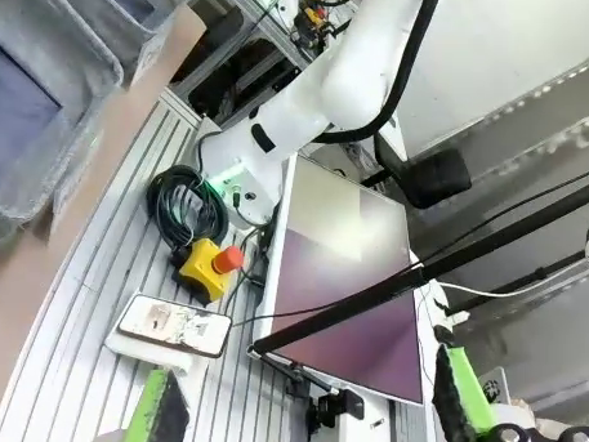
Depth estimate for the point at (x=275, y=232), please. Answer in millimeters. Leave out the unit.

977

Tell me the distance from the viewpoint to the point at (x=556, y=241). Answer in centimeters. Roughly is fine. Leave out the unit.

281

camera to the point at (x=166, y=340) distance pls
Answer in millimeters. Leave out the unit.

595

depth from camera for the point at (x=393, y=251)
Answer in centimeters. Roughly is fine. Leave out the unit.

118

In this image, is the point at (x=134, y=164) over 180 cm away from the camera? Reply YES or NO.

NO

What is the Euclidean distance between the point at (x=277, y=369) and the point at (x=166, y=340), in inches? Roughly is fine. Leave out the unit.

9

